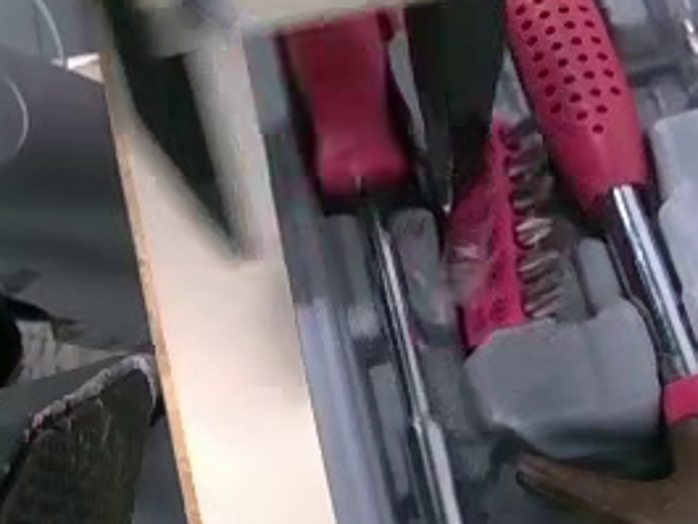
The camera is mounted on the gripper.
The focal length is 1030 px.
> Would you say the spot at pixel column 243, row 283 sits under 10 cm away from the camera? Answer in JSON.
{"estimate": false}
> Depth ordering question: the spot at pixel column 9, row 175 in front of the spot at pixel column 536, row 177 relative to the camera? Answer in JSON.
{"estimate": false}
> How far away from the viewer does the spot at pixel column 580, row 51 sit? Give it in cm. Answer in JSON.
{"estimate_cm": 23.1}
> What is the distance between the camera and the spot at pixel column 683, row 188? Give it in cm. Answer in JSON.
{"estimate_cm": 21.8}
> Distance of the spot at pixel column 254, row 493 from the lens? Give it in cm. Answer in JSON.
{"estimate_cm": 22.1}
> depth from camera for the spot at pixel column 177, row 343
Give it in cm. Answer in JSON.
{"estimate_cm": 24.1}
> Determine the distance from the spot at pixel column 9, row 175 to the spot at pixel column 580, row 51. Give it in cm. Answer in JSON.
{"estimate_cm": 22.0}
